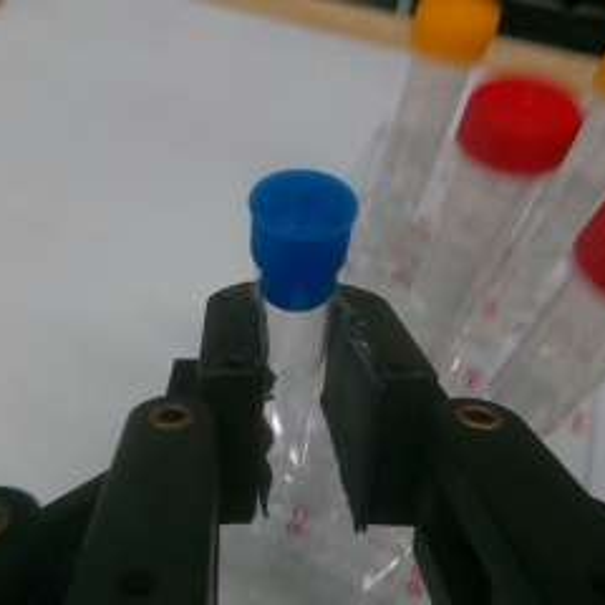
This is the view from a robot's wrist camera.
Would rotating the camera to the right push the red cap at (520, 124) further from the centre of view?

no

Working leftmost-first in the camera view, which should be grasped before the other, the blue cap at (303, 202) or the red cap at (520, 124)?

the blue cap

